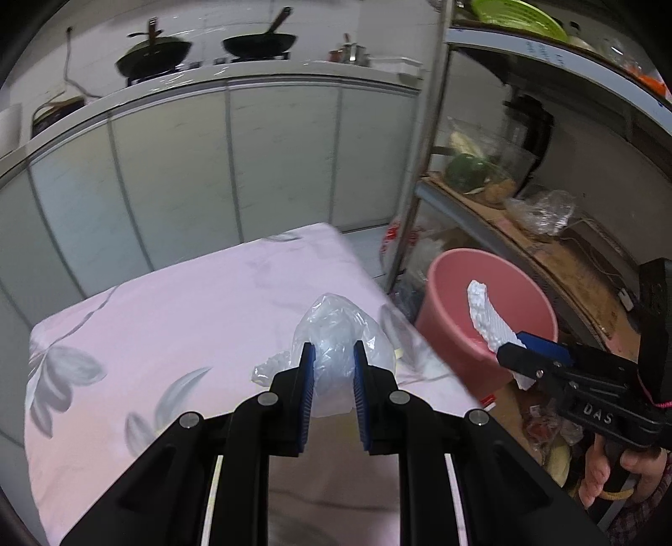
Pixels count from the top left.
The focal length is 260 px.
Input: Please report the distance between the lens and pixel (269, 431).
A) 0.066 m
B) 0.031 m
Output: A) 0.066 m
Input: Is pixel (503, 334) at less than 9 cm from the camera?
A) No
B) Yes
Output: A) No
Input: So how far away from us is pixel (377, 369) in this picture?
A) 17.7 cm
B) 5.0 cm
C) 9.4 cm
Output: C) 9.4 cm
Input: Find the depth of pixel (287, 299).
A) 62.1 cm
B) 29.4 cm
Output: B) 29.4 cm
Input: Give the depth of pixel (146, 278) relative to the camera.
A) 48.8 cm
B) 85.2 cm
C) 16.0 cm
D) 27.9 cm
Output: D) 27.9 cm
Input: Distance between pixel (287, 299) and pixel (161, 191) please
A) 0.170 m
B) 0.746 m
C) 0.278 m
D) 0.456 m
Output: B) 0.746 m
